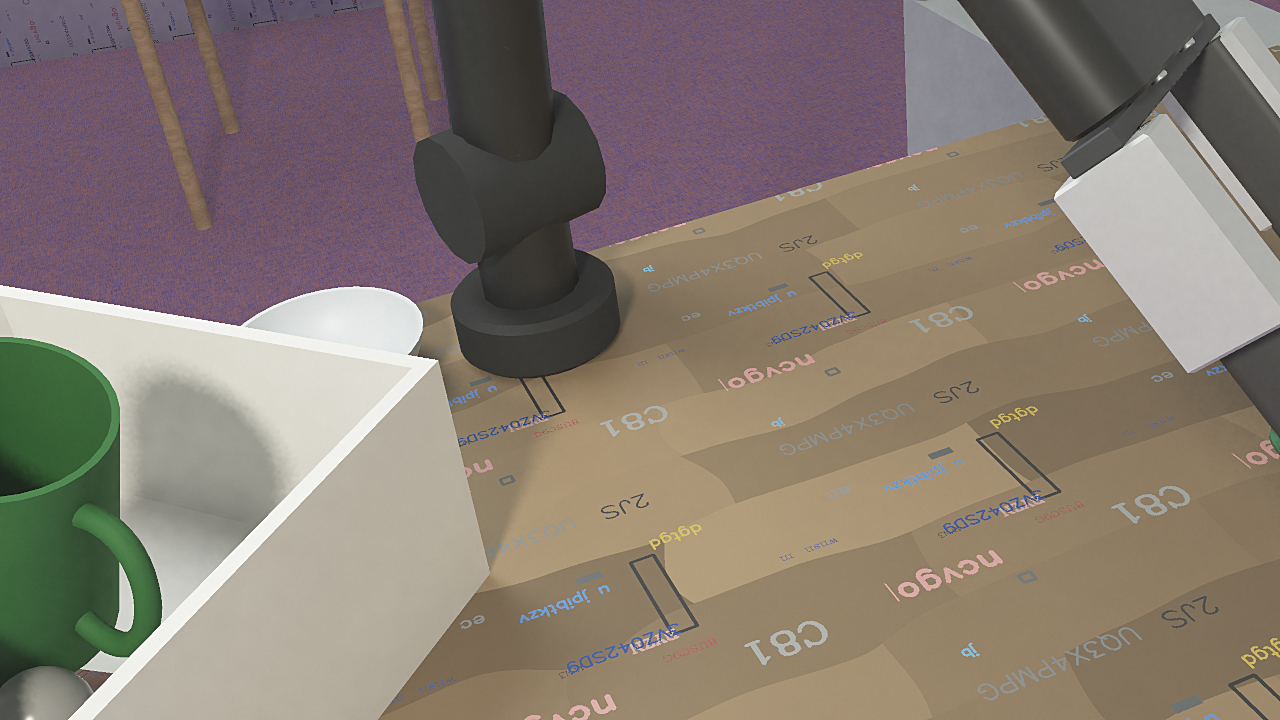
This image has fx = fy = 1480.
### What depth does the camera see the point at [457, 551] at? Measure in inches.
25.9

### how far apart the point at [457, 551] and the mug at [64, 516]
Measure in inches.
7.1

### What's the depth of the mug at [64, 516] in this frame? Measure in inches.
20.8

